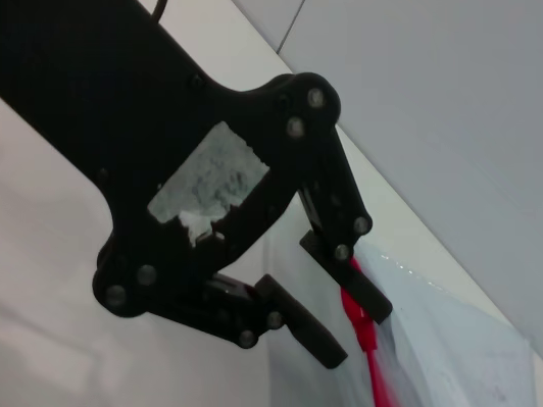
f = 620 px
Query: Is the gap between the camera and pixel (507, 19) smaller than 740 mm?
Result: Yes.
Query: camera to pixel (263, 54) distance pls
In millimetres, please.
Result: 562
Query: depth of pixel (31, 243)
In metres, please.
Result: 0.313
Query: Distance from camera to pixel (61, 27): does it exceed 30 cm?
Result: No.
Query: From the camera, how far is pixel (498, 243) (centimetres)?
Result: 43.6
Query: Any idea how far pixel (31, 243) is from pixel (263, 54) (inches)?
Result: 12.4
